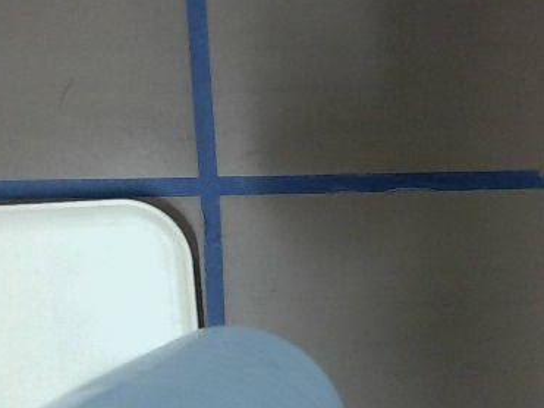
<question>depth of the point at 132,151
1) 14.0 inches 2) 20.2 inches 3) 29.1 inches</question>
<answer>1</answer>
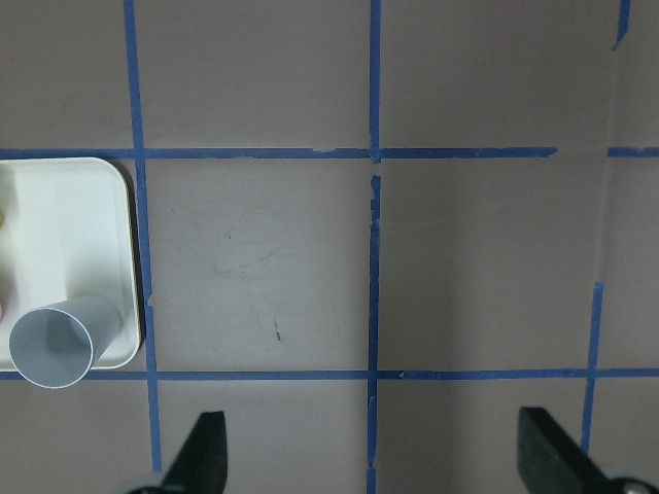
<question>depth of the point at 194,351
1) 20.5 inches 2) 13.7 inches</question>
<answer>1</answer>
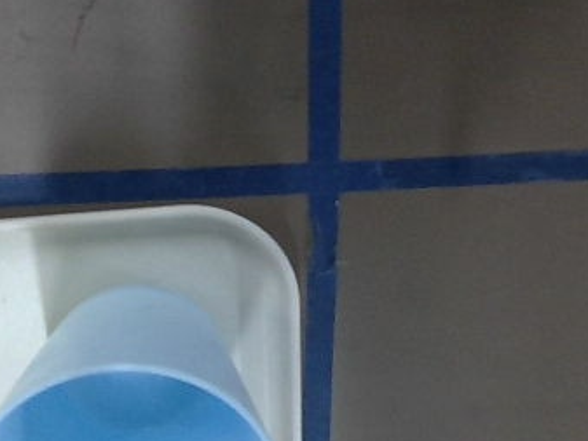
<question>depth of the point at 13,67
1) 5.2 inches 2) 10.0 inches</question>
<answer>2</answer>
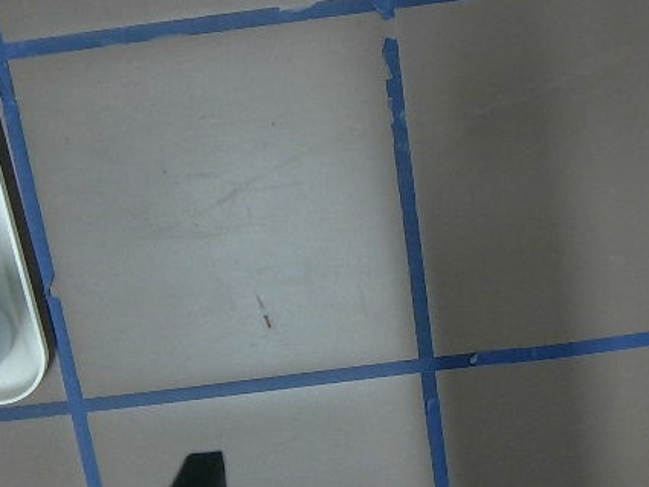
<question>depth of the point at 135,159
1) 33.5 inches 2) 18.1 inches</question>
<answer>2</answer>
